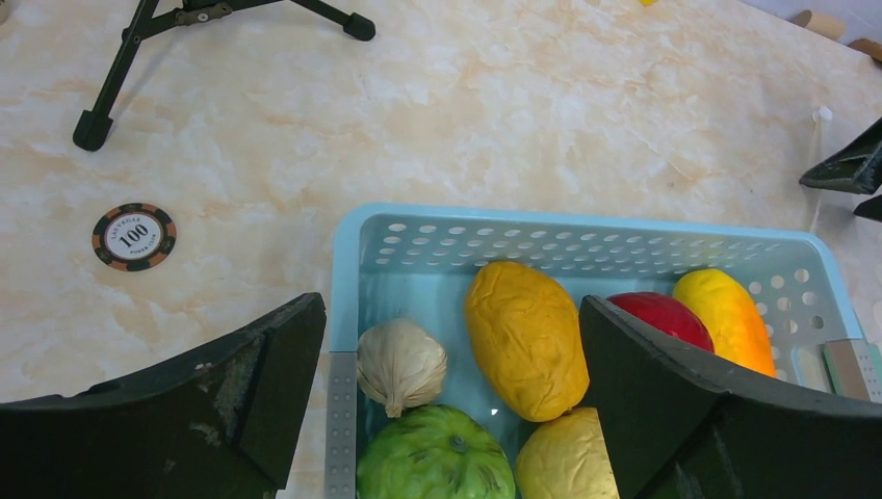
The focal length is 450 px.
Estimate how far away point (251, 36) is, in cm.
31.0
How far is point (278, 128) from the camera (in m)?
0.29
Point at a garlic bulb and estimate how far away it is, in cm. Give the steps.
Pixel: (403, 358)
Edge pixels: (365, 331), (433, 399)
Size in pixels = sqrt((433 - 365)^2 + (399 - 331)^2) = 96 px
Physical size: about 4.9 cm
Distance = focal length * physical size / size in pixels = 450 * 4.9 / 96 = 23.0 cm
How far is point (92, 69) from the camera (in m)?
0.27
